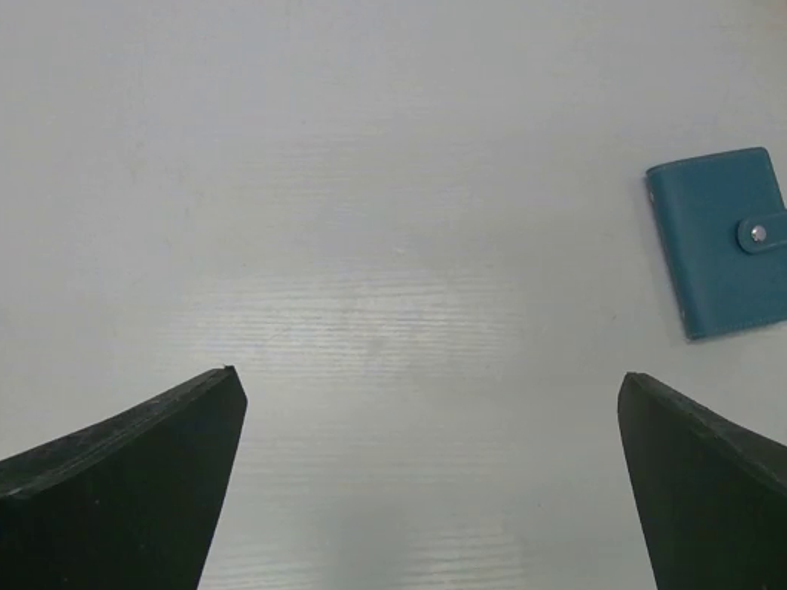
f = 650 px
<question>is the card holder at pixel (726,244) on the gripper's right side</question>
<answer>yes</answer>
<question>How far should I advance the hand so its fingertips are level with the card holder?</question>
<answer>Moving straight along its axis, the tool tip reaches the level of the card holder after 7 inches.</answer>
